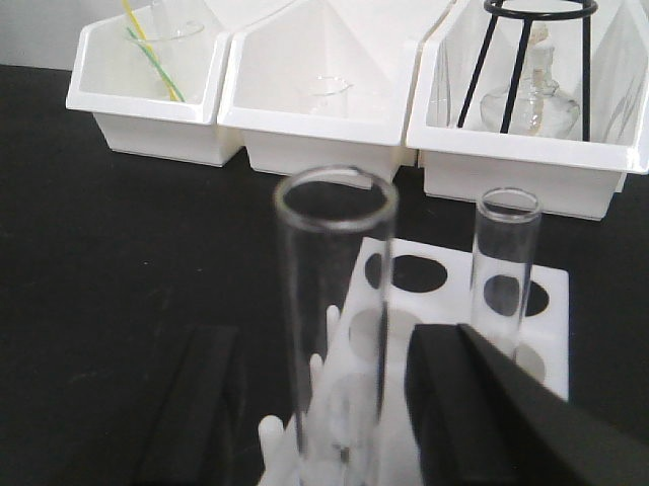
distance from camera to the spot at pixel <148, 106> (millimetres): 437
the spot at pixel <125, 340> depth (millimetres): 297
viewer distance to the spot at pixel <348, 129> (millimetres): 384
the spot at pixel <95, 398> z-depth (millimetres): 264
